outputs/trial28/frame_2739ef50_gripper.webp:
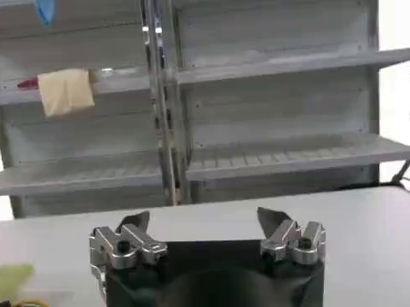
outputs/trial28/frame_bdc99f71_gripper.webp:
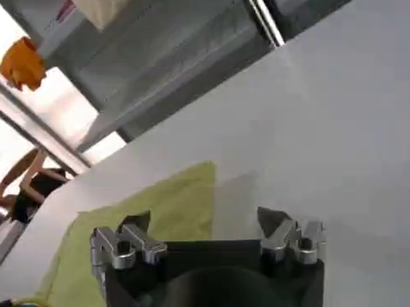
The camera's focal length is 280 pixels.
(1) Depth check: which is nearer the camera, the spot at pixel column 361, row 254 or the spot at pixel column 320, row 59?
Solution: The spot at pixel column 361, row 254.
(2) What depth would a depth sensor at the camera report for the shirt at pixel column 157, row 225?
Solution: Roughly 0.31 meters from the viewpoint.
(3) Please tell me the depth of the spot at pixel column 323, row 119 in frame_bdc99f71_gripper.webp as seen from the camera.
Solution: It's about 0.27 meters away.
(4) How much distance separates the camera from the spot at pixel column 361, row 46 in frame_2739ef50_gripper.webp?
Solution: Approximately 1.33 meters.
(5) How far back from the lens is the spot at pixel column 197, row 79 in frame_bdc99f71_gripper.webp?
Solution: 1.34 meters.
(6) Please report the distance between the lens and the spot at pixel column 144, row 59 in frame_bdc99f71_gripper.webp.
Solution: I'd say 1.33 meters.
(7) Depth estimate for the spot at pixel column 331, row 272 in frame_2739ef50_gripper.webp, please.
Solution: It's roughly 0.36 meters from the lens.
